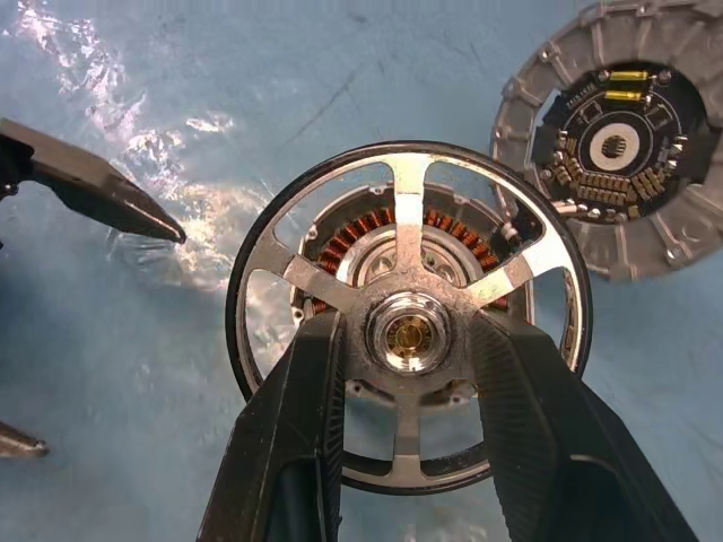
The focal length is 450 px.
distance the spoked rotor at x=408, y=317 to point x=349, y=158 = 0.037 m.
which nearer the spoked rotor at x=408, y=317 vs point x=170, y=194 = The spoked rotor at x=408, y=317.
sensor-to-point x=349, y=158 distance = 0.099 m.
